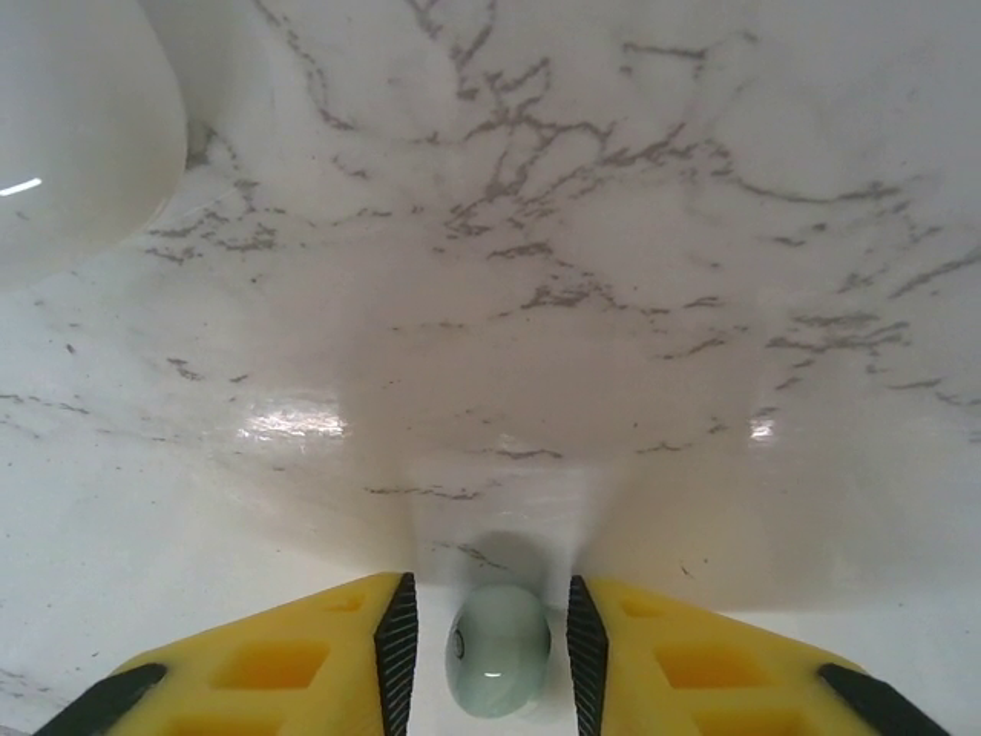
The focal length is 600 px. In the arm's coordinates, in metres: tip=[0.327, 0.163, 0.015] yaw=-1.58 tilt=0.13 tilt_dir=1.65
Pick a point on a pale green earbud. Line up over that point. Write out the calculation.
Pale green earbud: at (498, 644)
Going straight down, the gripper lands at: (499, 595)
Error right in the image ≈ 0.001 m
Error up in the image ≈ -0.002 m
Image right, in the arm's axes = (cos(yaw), sin(yaw)) = (cos(-1.58), sin(-1.58)) = (-0.009, -1.000)
Image up, in the arm's axes = (-sin(yaw), cos(yaw)) = (1.000, -0.009)
Move = error right × image right + error up × image up = 0.001 × (-0.009, -1.000) + (-0.002) × (1.000, -0.009) = (-0.002, -0.001) m
Target = tip + move = (0.327, 0.163) + (-0.002, -0.001) = (0.325, 0.162) m
Length of the move = √((-0.002)² + (-0.001)²) = 0.002 m
Lined up before moving (within 0.02 m)? 0.002 < 0.02, so yes
